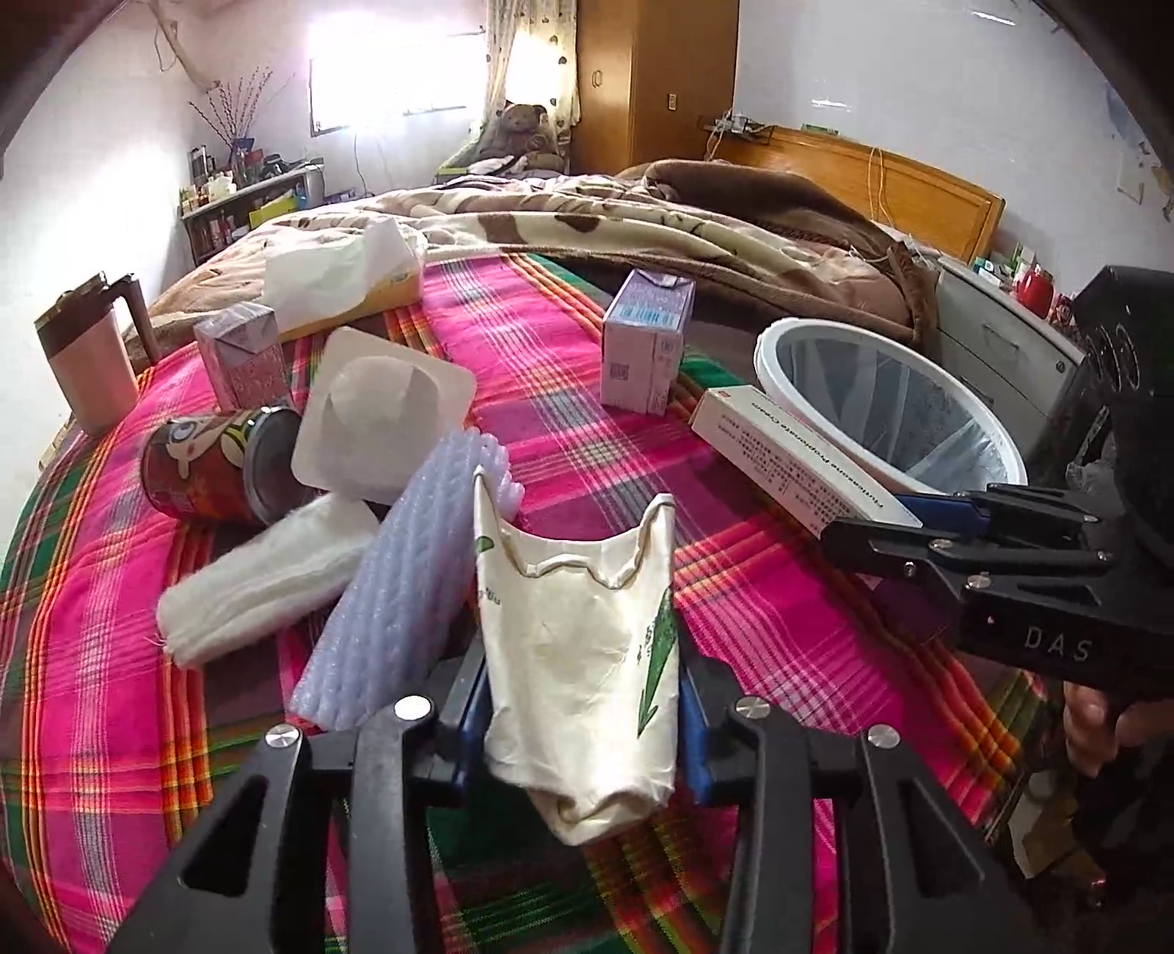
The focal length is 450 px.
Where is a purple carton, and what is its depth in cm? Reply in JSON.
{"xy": [646, 319], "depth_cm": 19.4}
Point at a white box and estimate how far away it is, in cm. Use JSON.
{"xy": [808, 475], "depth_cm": 15.2}
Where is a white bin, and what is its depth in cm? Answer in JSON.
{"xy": [886, 405], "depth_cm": 36.2}
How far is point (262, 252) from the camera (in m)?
0.70
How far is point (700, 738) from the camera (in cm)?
7.3
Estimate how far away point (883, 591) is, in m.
0.14
